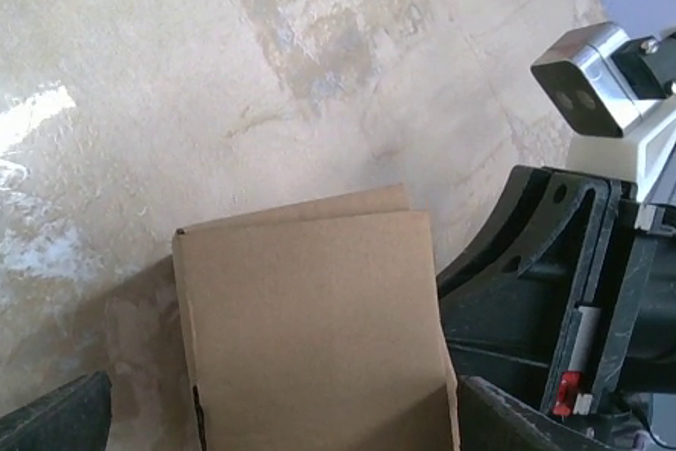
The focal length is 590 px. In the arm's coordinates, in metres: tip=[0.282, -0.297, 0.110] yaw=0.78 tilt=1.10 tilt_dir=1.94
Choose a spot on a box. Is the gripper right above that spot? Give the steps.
Box: at (319, 359)
Going straight down, the gripper lands at: (280, 386)
Gap right in the image ≈ 0.001 m
Gap up in the image ≈ 0.006 m
Image right, in the arm's axes = (cos(yaw), sin(yaw)) = (cos(0.78), sin(0.78)) = (0.711, 0.703)
Image up, in the arm's axes = (-sin(yaw), cos(yaw)) = (-0.703, 0.711)
Move = gap right * image right + gap up * image up = 0.001 * (0.711, 0.703) + 0.006 * (-0.703, 0.711) = (-0.004, 0.005) m
Goal = tip + move = (0.282, -0.297) + (-0.004, 0.005) = (0.278, -0.292) m
Length of the move = sqrt((-0.004)^2 + 0.005^2) = 0.006 m
Lined up (within 0.02 m)? 0.006 < 0.02, so yes
